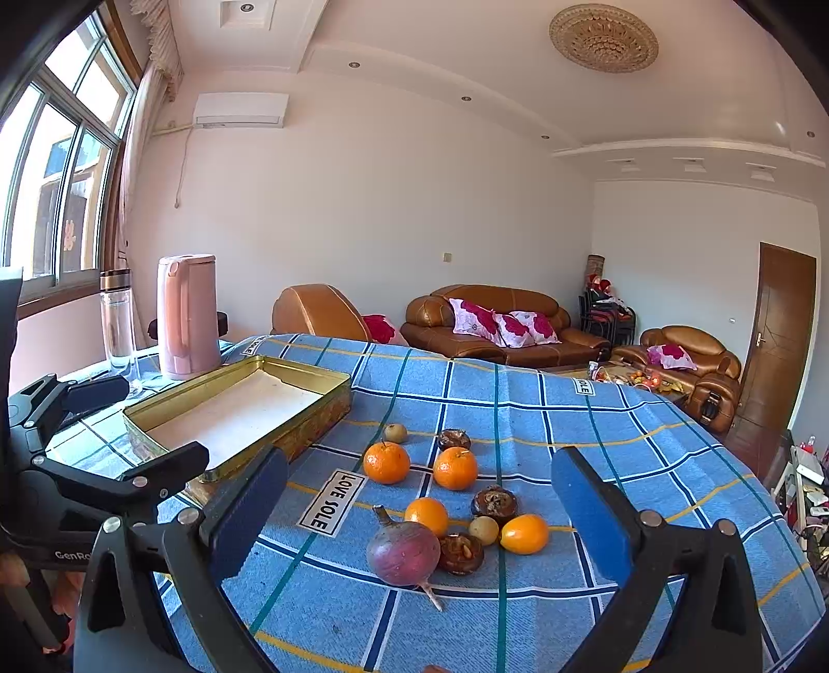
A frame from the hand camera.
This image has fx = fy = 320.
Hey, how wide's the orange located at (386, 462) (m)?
About 0.049 metres

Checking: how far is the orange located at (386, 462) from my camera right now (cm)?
About 30.1 centimetres

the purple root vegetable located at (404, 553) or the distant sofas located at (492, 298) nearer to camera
The purple root vegetable

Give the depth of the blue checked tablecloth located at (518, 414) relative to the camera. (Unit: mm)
About 450 millimetres

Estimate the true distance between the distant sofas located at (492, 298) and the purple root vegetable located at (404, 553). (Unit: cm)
About 306.7 centimetres

